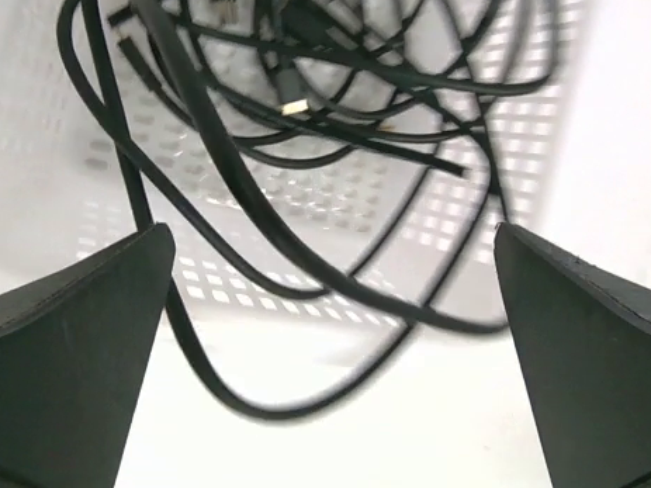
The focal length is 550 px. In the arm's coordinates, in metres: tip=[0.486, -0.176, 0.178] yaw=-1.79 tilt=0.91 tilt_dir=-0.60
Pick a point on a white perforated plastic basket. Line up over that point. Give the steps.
White perforated plastic basket: pixel (14, 196)
Spot straight below the gripper: (205, 188)
Gap right in the image: about -0.089 m
Gap up in the image: about 0.001 m
Image right, in the arm's axes = (cos(yaw), sin(yaw)) = (cos(-1.79), sin(-1.79)) = (-0.217, -0.976)
Image up, in the arm's axes = (-sin(yaw), cos(yaw)) = (0.976, -0.217)
Move = gap right * image right + gap up * image up = -0.089 * (-0.217, -0.976) + 0.001 * (0.976, -0.217) = (0.020, 0.087) m
Target = tip + move = (0.486, -0.176) + (0.020, 0.087) = (0.506, -0.089) m
Distance to move = sqrt(0.020^2 + 0.087^2) = 0.089 m
Lined up already (within 0.02 m)? 0.089 >= 0.02, so no
